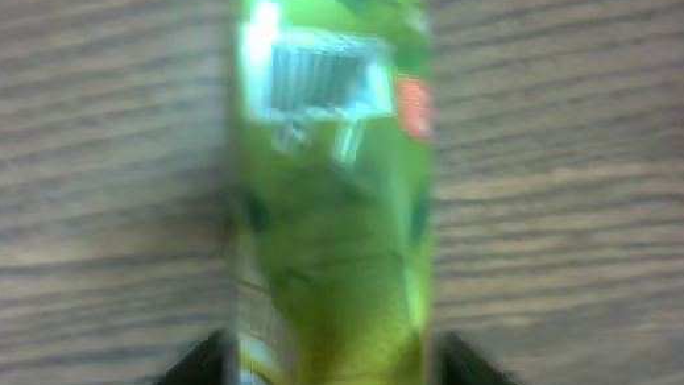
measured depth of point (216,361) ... 0.079 m
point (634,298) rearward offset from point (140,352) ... 0.027 m
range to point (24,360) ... 0.135 m
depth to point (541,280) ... 0.162 m
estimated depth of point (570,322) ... 0.164 m
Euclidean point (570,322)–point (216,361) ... 0.140 m
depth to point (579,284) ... 0.164 m
